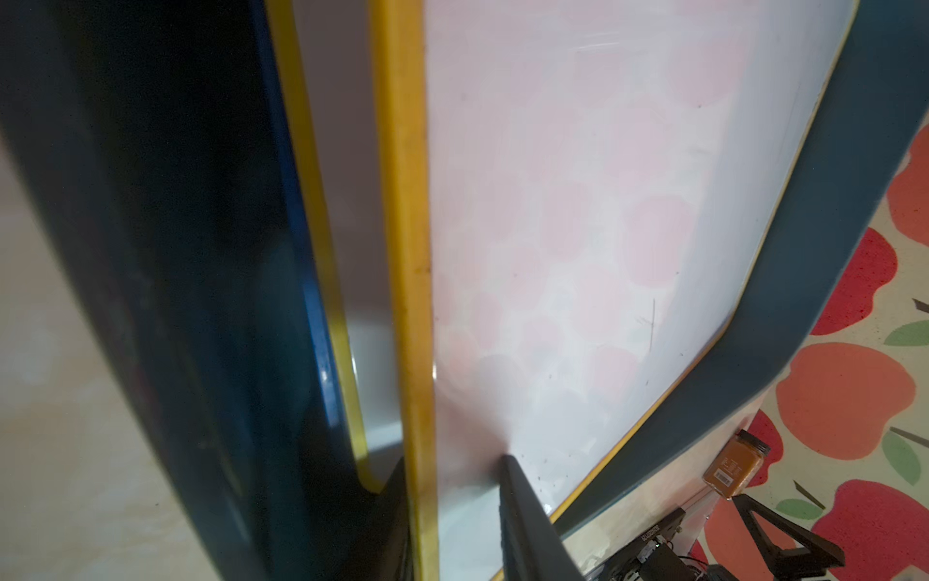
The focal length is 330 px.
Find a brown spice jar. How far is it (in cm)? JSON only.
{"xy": [730, 473], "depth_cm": 53.2}
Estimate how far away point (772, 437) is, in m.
0.61
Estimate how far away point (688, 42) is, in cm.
7.7
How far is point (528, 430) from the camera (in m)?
0.10
